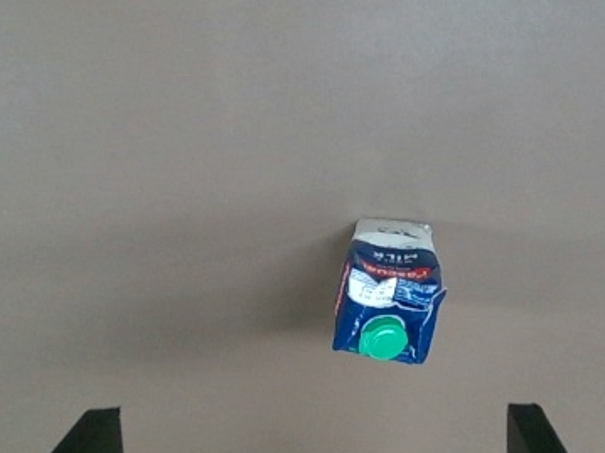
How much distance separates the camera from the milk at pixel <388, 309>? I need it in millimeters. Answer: 454 mm from the camera.
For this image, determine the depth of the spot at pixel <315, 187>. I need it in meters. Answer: That's 0.645 m.
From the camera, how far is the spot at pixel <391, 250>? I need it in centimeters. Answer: 52.9 cm from the camera.
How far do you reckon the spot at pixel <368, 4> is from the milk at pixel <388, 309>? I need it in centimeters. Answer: Approximately 30.8 cm.
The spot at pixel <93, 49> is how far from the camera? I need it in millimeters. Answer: Close to 637 mm.
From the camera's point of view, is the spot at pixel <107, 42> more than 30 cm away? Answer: Yes
